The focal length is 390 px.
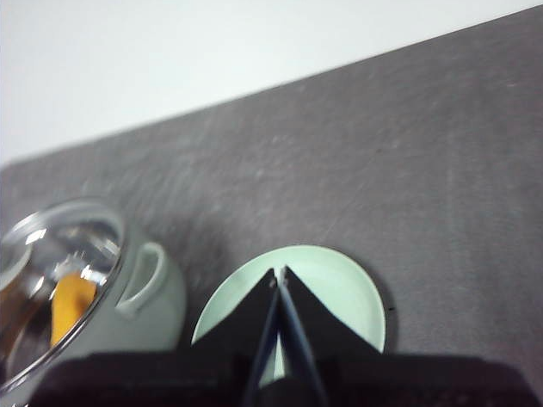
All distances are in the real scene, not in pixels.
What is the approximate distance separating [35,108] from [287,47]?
64.3cm

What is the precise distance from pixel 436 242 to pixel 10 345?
0.491 meters

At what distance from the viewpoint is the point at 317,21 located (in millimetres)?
706

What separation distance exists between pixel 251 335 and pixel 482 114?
0.535 meters

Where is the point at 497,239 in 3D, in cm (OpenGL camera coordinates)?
(22.5, -3.6, -38.3)

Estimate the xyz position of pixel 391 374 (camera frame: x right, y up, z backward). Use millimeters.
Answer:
(17, -24, -54)

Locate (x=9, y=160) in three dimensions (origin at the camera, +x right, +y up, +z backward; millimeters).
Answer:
(-727, 120, -1097)

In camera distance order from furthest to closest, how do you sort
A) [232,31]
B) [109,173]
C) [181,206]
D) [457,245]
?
[109,173]
[232,31]
[181,206]
[457,245]

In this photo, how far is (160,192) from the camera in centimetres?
68.9

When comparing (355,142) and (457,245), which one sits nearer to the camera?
(457,245)

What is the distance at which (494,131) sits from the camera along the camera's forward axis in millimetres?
484

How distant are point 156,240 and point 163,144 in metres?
0.289

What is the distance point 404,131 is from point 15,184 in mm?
918

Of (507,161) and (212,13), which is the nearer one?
(507,161)

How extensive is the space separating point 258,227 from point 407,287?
0.712 ft

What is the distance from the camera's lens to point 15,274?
0.442 meters

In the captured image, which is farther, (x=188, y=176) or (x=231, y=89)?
(x=231, y=89)

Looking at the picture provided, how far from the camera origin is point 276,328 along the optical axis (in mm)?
114

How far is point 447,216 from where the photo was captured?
425 mm

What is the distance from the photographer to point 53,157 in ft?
3.286

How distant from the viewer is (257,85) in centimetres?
82.2

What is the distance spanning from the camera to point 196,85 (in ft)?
2.761

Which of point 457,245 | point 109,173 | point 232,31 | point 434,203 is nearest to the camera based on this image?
point 457,245
